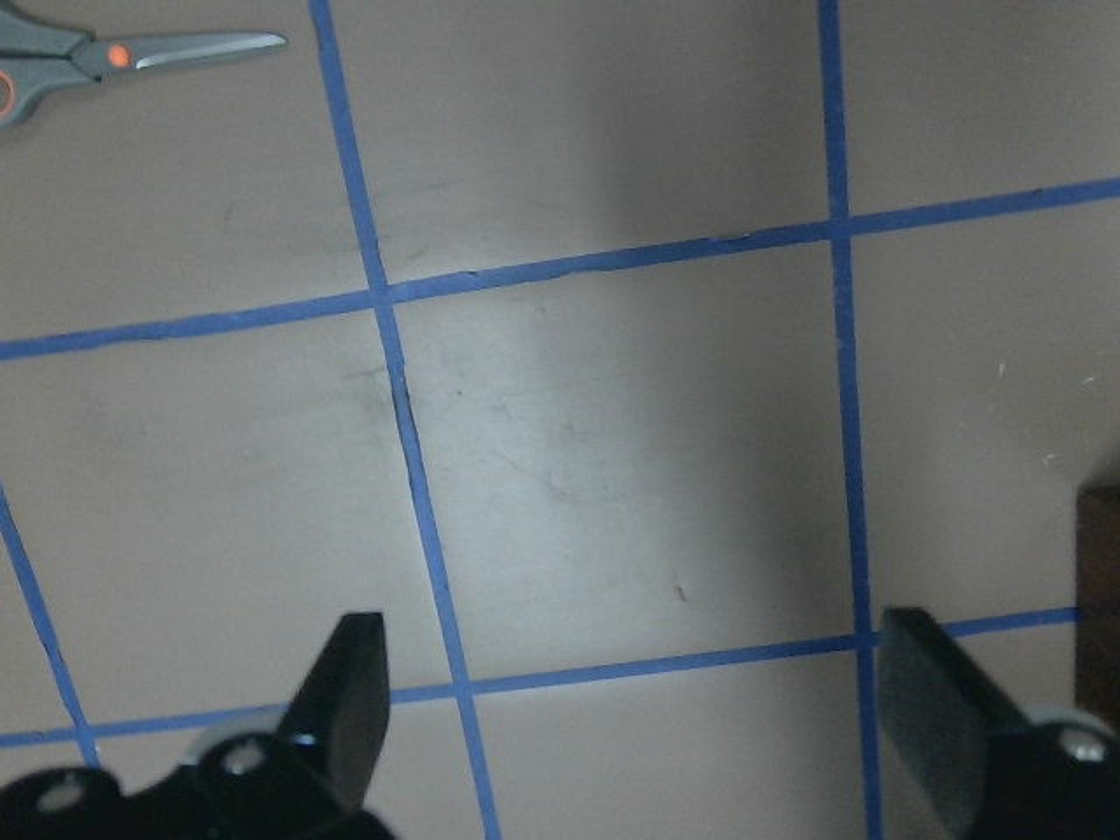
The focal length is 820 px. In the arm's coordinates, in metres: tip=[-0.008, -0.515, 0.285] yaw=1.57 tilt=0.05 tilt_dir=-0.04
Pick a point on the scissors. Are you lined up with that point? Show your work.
Scissors: at (44, 60)
Where the gripper would land: (608, 353)
Error right in the picture ≈ -0.266 m
Error up in the picture ≈ 0.150 m
Picture right, in the arm's axes = (cos(yaw), sin(yaw)) = (cos(1.57), sin(1.57)) = (0.001, 1.000)
Picture up, in the arm's axes = (-sin(yaw), cos(yaw)) = (-1.000, 0.001)
Move = error right * picture right + error up * picture up = -0.266 * (0.001, 1.000) + 0.150 * (-1.000, 0.001) = (-0.150, -0.266) m
Goal = tip + move = (-0.008, -0.515) + (-0.150, -0.266) = (-0.158, -0.781) m
Distance to move = sqrt((-0.150)^2 + (-0.266)^2) = 0.305 m
Lined up (within 0.02 m)? 0.305 >= 0.02, so no
